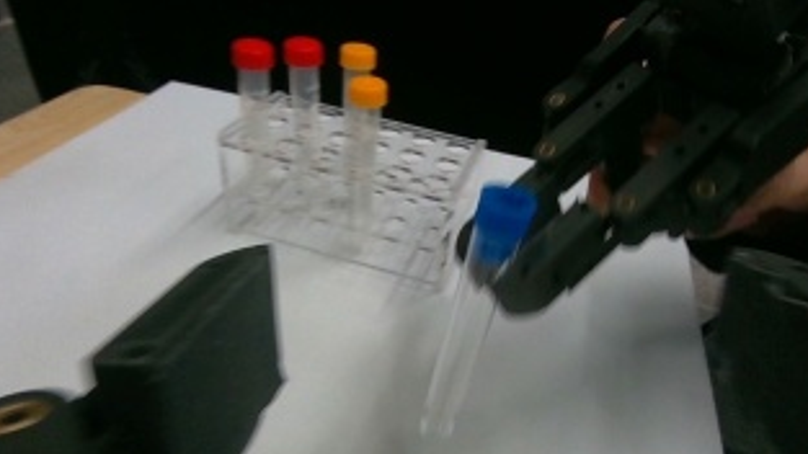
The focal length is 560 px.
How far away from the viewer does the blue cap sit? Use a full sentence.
The photo places the blue cap at a depth of 6.3 in.
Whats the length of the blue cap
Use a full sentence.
The object referred to as the blue cap is roughly 0.8 in long.
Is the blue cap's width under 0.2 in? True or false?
False
